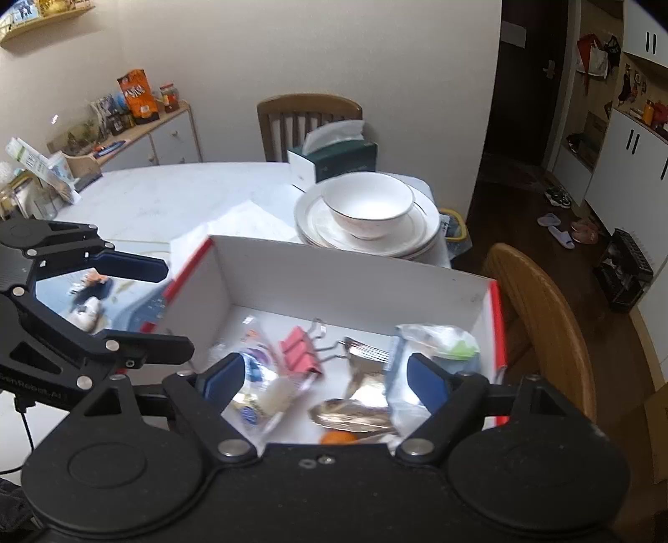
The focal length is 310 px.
For point (x=181, y=449) versus the box at (x=334, y=272), closer to the camera is point (x=181, y=449).
The z-distance from the camera to point (x=468, y=126) is 1027 millimetres.
Comparing point (x=127, y=267) and point (x=466, y=165), the more distant object is point (x=466, y=165).
